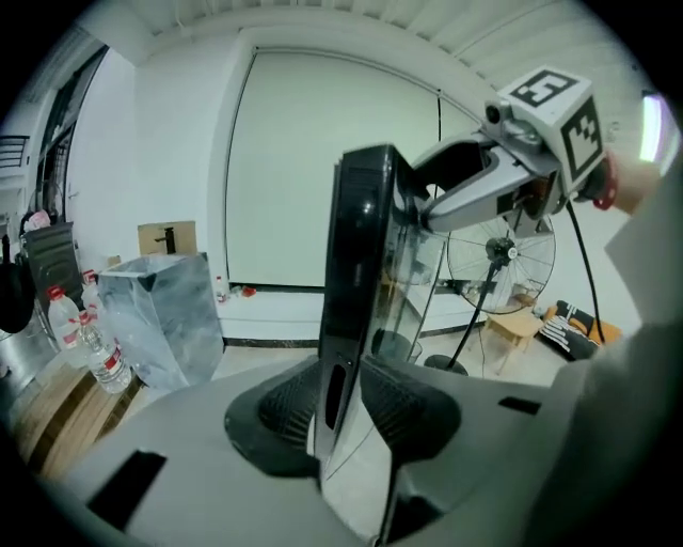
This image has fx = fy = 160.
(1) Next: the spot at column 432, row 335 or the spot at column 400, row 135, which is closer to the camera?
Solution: spot at column 400, row 135
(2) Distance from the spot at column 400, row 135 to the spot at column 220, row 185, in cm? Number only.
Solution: 148.6
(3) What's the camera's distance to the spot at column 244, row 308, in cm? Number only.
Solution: 113.5
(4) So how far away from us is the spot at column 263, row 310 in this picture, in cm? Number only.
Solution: 116.6
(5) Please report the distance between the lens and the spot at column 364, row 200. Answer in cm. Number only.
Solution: 9.0
